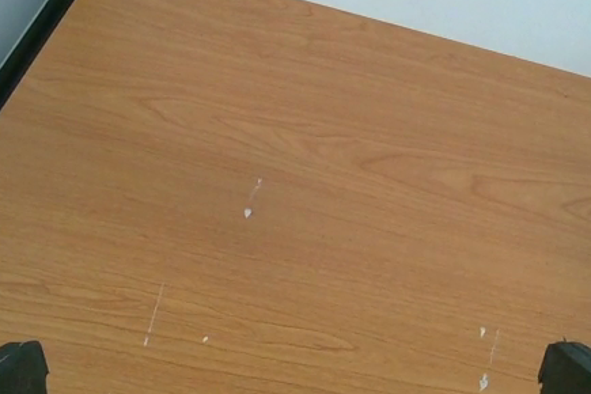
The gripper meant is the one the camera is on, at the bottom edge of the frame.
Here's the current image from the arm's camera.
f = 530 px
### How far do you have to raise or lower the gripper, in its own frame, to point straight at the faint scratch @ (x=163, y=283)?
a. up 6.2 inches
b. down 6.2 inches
b.

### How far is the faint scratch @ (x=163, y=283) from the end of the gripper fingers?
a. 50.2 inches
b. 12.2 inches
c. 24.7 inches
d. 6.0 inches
b.

